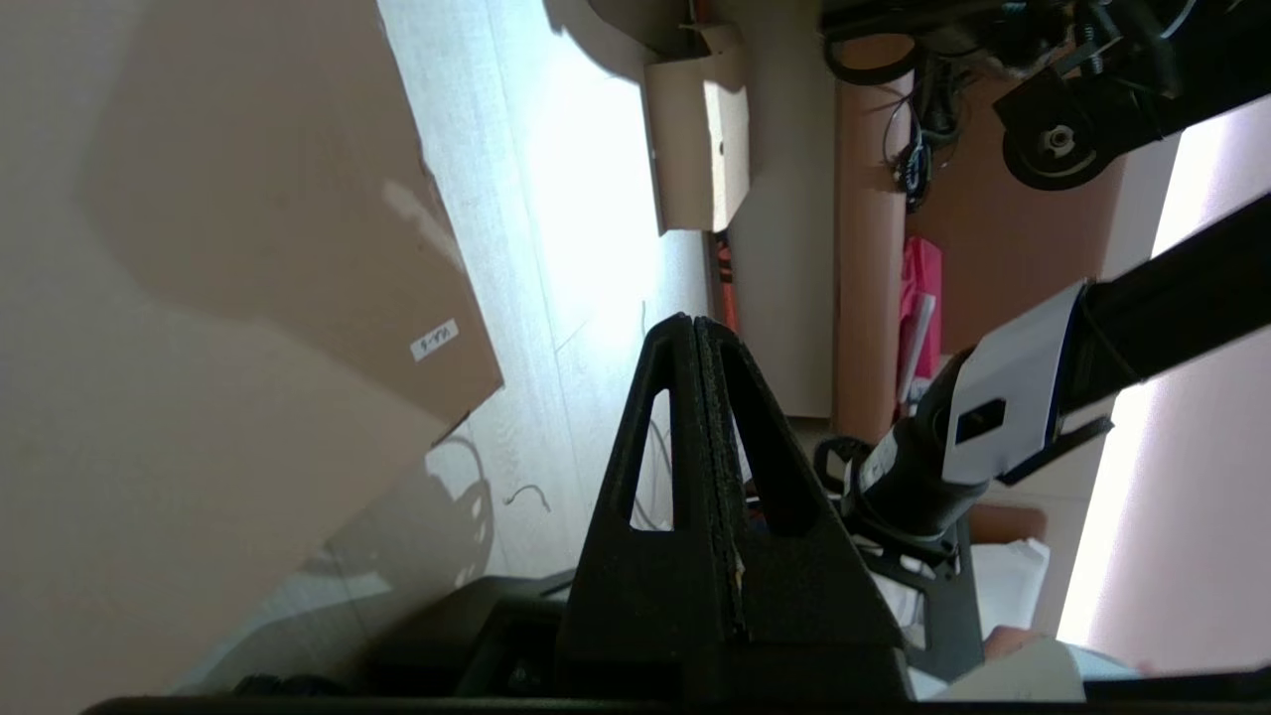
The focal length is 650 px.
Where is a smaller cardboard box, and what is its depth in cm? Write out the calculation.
Pixel: (700, 138)
Endpoints: (692, 58), (706, 231)
Size in pixels = sqrt((706 - 692)**2 + (231 - 58)**2) = 174 px
Actual size ~ 28.4 cm
Depth = focal length * actual size / size in pixels = 650 * 28.4 / 174 = 106.1 cm
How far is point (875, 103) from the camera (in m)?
1.168
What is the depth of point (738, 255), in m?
1.439
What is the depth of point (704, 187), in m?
1.100
